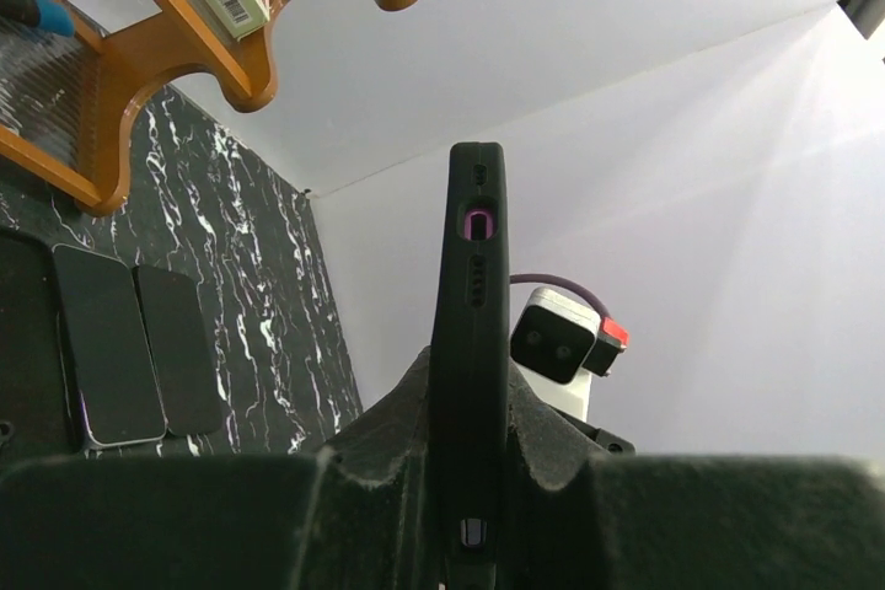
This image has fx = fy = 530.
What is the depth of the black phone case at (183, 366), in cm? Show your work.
Actual span ~ 14.7 cm
Endpoints: (162, 270), (198, 434)
Apparent span = sqrt((198 - 162)**2 + (434 - 270)**2) = 168 px
Depth = focal length * actual span / apparent span = 530 * 14.7 / 168 = 46.4 cm
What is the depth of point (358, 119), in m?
0.81
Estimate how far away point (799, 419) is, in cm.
73.7
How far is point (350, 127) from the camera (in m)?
0.82
